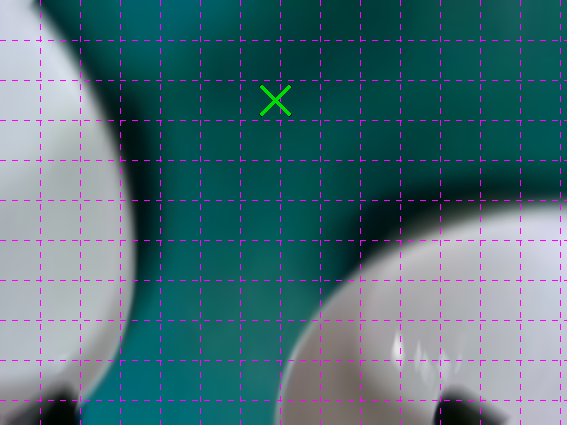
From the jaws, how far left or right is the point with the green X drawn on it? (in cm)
0.6 to the right

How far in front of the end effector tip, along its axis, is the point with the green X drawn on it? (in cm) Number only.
8.1

